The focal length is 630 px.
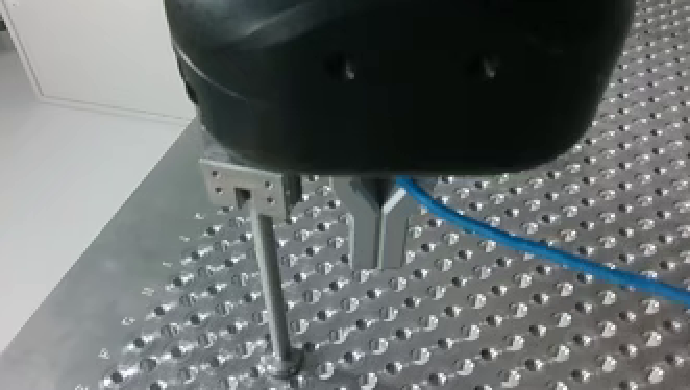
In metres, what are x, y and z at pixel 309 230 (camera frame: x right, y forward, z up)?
(-0.020, 0.360, -0.020)

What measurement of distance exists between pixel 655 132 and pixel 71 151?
145.0cm

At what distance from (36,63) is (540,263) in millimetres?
1626

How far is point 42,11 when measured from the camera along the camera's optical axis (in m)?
1.515

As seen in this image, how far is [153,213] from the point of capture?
0.373 m

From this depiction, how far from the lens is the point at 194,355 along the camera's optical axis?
0.297 m

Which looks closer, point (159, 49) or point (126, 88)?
point (159, 49)

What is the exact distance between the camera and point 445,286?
0.327m

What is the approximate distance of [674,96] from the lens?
454 mm

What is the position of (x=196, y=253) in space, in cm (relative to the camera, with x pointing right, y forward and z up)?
(-8.2, 35.0, -3.2)

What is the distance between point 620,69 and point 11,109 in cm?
166.8

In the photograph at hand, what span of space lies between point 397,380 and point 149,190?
7.77 inches

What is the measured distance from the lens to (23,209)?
1418mm

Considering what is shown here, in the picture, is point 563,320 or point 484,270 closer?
point 563,320

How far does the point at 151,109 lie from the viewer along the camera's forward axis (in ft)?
5.367

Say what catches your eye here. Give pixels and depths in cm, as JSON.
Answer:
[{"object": "square clip", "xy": [249, 184], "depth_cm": 21.1}]

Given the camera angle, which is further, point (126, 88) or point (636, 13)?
point (126, 88)

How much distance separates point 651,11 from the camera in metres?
0.551
